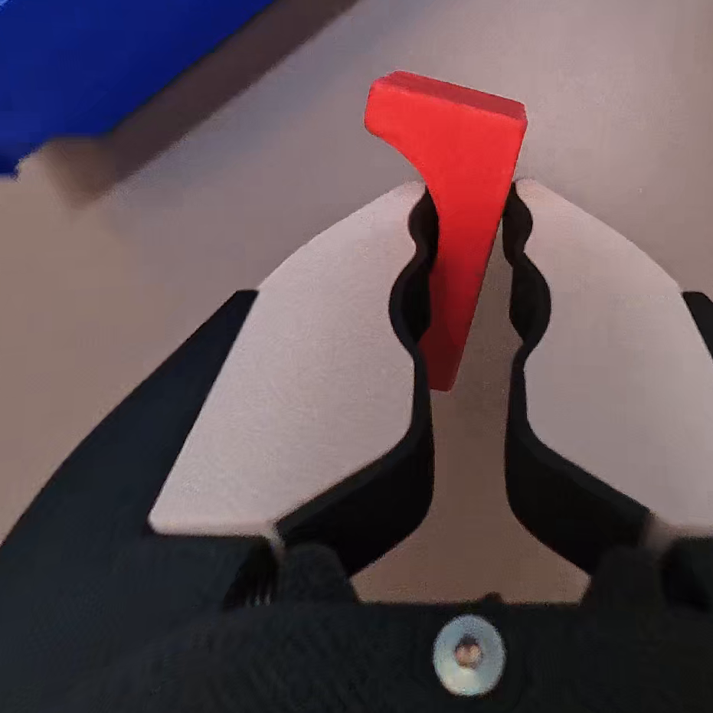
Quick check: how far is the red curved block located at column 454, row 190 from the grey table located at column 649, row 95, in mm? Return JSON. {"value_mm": 136}
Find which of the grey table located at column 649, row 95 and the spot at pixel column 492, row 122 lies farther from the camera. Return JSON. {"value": "grey table located at column 649, row 95"}
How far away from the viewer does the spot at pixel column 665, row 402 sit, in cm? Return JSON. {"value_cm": 7.4}
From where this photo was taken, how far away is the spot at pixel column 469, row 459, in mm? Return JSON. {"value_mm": 250}
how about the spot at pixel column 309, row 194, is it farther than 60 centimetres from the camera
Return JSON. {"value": false}
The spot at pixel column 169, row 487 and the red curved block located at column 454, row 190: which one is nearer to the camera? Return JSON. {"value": "spot at pixel column 169, row 487"}
